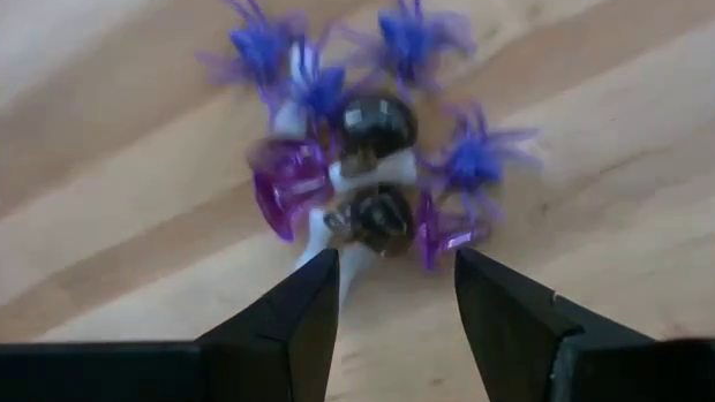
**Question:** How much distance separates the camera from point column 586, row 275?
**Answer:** about 0.109 m

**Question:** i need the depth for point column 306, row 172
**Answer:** about 0.111 m

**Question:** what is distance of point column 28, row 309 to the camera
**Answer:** about 0.149 m

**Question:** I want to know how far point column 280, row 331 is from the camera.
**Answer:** about 0.061 m

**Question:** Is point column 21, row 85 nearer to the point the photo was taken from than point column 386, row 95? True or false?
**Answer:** false

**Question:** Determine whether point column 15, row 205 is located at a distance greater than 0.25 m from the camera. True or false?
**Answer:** false

